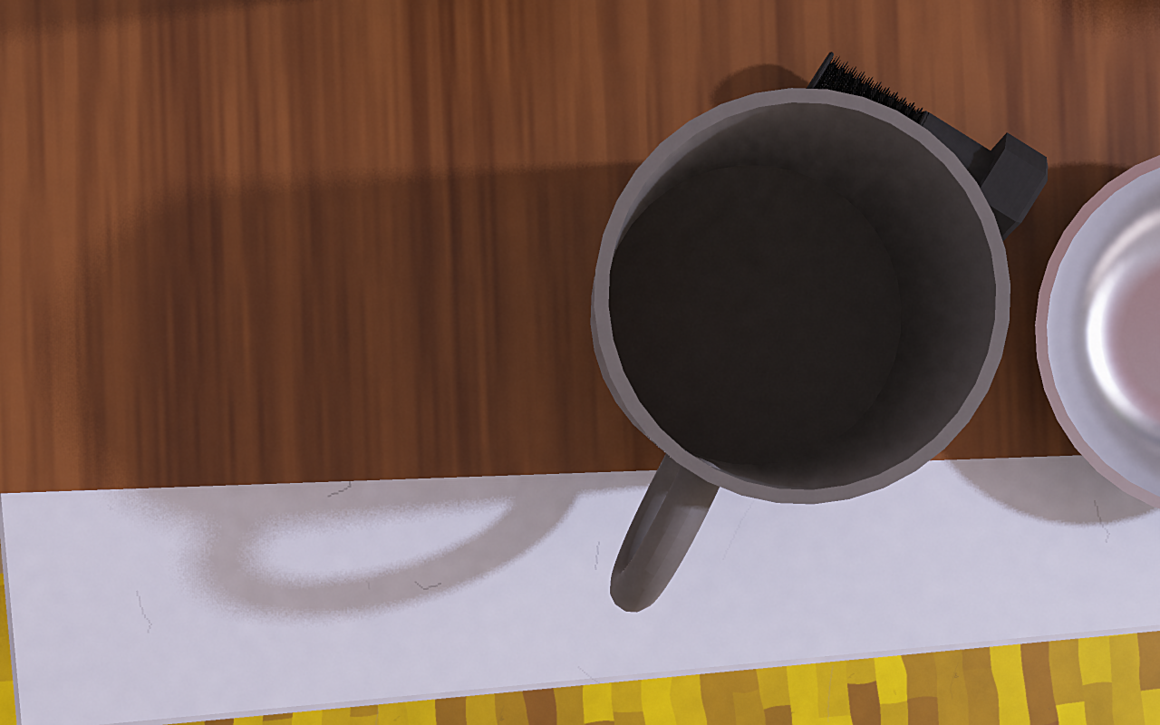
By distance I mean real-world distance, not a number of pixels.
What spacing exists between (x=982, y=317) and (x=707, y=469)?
0.07 m

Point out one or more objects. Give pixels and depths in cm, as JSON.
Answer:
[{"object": "mug", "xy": [792, 311], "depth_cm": 43.2}]

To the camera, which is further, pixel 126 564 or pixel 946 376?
pixel 126 564

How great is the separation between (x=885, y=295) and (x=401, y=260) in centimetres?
13.1

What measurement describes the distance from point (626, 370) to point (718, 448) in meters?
0.03

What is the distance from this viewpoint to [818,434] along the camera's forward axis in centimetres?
43.2

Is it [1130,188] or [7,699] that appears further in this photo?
[7,699]

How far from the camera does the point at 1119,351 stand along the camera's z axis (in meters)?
0.43

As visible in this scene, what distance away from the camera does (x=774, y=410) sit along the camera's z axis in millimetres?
432

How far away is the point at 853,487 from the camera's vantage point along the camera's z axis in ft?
1.09

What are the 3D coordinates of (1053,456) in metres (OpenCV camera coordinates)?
(0.128, 0.025, 0.436)

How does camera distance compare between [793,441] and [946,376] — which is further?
[793,441]

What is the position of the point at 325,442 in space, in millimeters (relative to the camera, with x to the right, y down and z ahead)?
(-69, 22, 436)

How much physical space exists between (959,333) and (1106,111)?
0.11 metres

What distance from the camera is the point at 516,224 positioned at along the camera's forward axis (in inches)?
17.18

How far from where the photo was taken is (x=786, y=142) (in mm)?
390

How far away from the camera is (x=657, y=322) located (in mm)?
432

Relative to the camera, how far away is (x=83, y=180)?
1.432 ft
